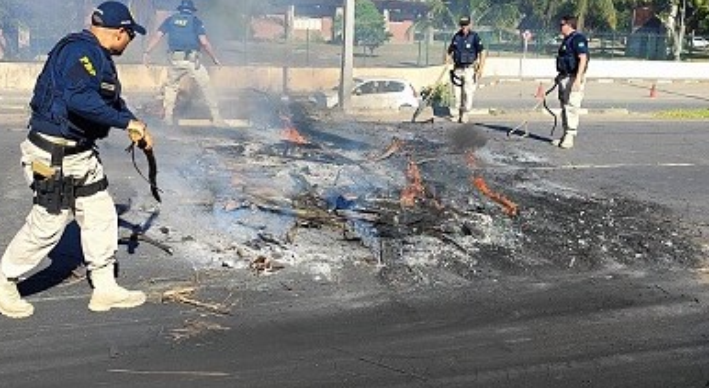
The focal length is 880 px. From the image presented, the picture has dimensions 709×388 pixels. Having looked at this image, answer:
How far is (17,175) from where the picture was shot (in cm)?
953

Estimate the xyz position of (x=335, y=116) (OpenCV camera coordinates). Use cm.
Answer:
(-35, -140, 1598)

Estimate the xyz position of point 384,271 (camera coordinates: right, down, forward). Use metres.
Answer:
(0.22, 0.57, 6.42)

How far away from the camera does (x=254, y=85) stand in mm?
22329

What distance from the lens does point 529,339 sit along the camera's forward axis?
5212 mm

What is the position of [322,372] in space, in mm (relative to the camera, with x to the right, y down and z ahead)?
(-168, 933, 4589)

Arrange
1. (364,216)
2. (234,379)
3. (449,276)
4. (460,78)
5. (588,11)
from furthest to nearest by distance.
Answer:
1. (588,11)
2. (460,78)
3. (364,216)
4. (449,276)
5. (234,379)

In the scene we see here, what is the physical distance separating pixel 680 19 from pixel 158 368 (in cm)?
4582

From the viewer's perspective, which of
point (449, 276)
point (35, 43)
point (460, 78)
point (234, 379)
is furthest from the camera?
point (35, 43)

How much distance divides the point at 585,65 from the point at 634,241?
16.4 ft

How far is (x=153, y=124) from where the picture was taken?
13.5 metres

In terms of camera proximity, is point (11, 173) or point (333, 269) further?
point (11, 173)

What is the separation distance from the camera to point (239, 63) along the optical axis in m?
25.9

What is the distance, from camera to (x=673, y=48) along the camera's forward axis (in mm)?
44099

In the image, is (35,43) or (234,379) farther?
(35,43)

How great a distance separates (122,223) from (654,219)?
4.98 metres

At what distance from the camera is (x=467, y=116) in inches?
605

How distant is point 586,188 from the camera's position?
32.2ft

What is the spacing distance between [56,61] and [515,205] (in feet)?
16.5

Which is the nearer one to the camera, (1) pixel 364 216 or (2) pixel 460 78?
(1) pixel 364 216

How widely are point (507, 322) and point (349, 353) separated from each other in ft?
3.87

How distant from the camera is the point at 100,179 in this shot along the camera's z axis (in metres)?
5.22

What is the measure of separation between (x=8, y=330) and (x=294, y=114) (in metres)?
10.6
